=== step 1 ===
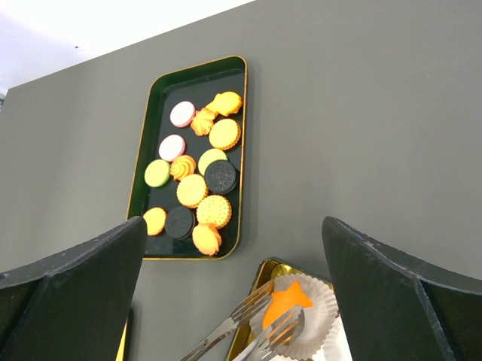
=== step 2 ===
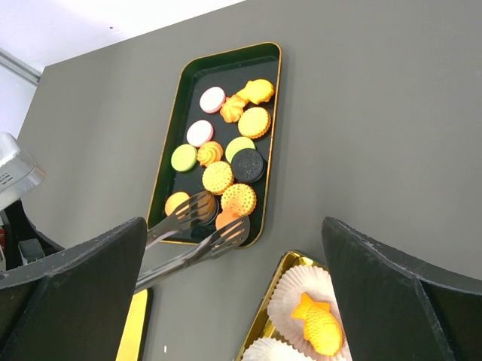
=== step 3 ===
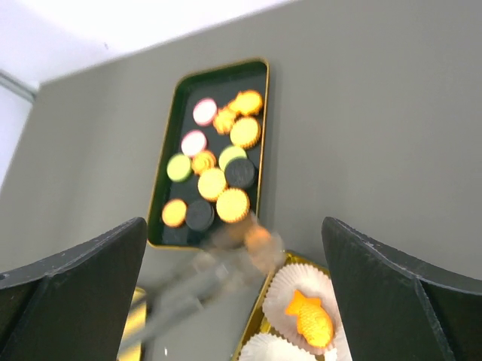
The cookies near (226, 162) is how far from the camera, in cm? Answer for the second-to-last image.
42.7
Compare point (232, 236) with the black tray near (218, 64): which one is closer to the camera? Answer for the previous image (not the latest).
point (232, 236)
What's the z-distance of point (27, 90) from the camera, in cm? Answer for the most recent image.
82.1
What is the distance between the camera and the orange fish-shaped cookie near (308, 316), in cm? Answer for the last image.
31.1
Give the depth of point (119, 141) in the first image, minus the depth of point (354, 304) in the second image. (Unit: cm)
41.9
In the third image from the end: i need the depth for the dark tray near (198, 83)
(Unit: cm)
49.8
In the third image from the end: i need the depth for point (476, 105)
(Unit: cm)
32.1
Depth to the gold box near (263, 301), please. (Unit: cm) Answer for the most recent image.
33.2
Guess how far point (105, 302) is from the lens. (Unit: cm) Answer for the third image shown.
10.3
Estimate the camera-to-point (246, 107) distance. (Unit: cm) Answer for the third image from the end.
43.5
